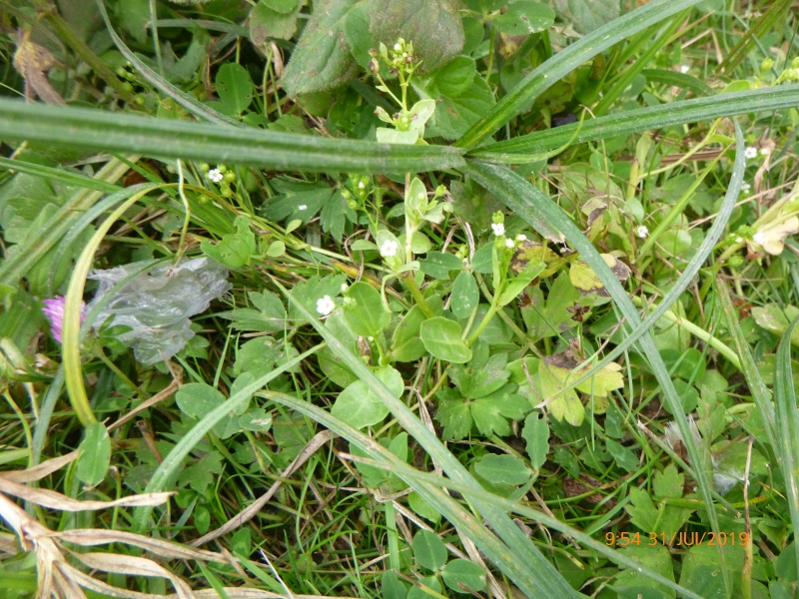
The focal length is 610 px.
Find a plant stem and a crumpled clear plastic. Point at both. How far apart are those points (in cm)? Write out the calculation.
Plant stem: at (89, 56), depth ≈ 19.6 cm
Crumpled clear plastic: at (158, 302), depth ≈ 19.1 cm
Offset in the image plane ≈ 8.2 cm
Depth offset = 19.6 - 19.1 = 0.5 cm
Total distance = √(offset in the image plane² + depth offset²) = √(8.2² + 0.5²) = 8.2 cm
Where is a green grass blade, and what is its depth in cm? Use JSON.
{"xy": [587, 252], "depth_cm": 16.8}
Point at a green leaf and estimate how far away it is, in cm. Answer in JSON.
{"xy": [367, 399], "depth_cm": 17.2}
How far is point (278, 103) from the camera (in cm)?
21.3
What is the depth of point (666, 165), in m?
0.228
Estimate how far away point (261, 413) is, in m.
0.180
